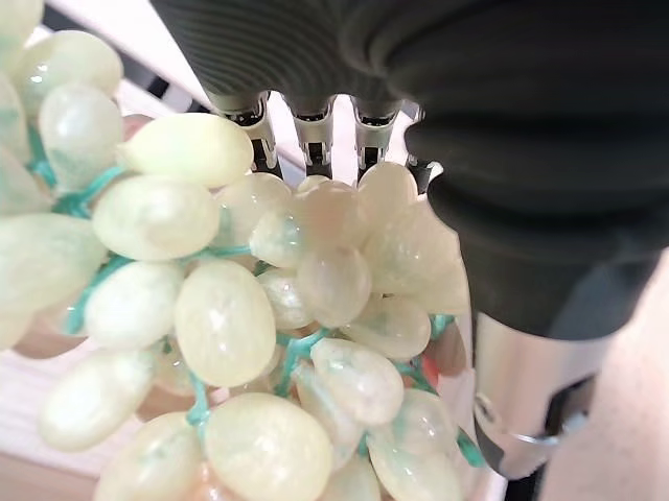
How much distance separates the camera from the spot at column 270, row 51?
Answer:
About 6.6 cm from the camera.
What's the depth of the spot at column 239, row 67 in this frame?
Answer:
Looks like 7.3 cm.
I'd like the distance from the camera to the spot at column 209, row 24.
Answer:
Approximately 6.1 cm.
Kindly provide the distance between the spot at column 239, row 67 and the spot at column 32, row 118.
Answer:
Roughly 6.2 cm in a straight line.
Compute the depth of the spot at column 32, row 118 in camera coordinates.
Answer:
Somewhere near 8.7 cm.
